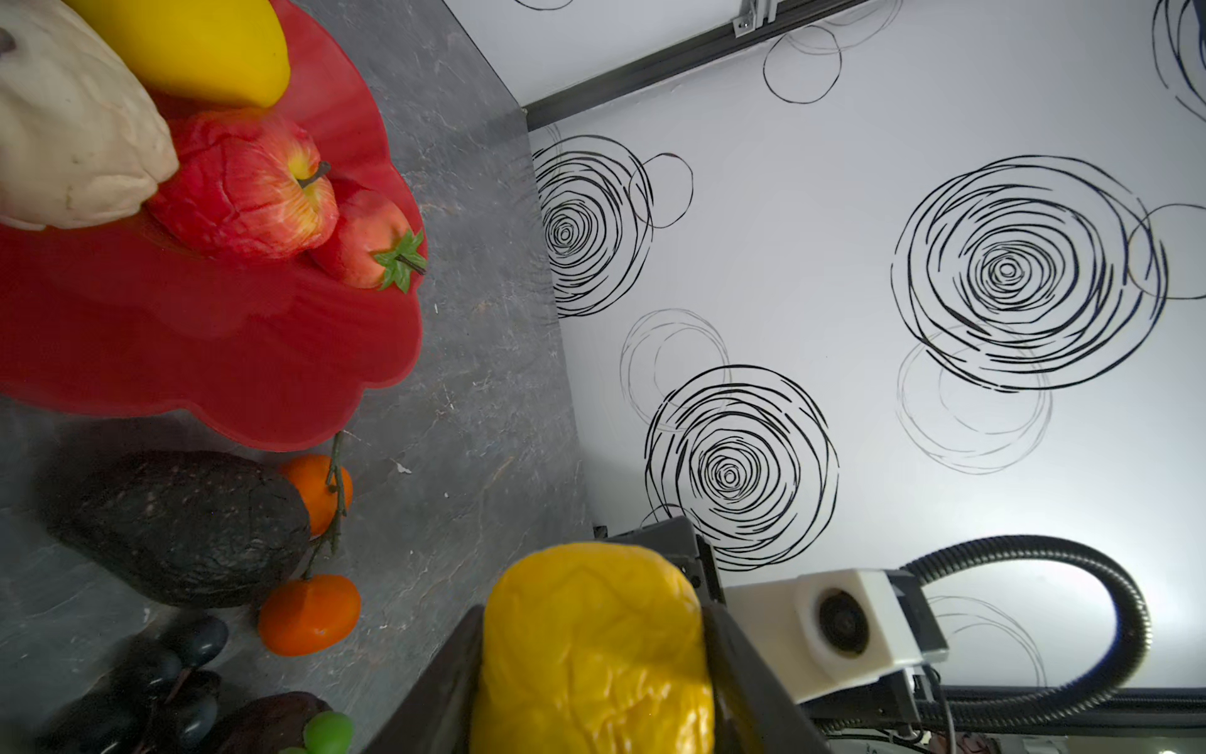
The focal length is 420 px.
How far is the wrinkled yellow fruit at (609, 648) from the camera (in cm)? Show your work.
Actual size ≈ 4.2 cm
Edge pixels: (483, 648), (705, 648)
Size in the image = 705 - 483 = 222 px
Depth = focal length · actual size / size in the image = 420 · 4.2 / 222 = 7.9 cm
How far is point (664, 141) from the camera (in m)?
0.751
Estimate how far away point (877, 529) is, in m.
0.659
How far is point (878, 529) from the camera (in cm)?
65.9
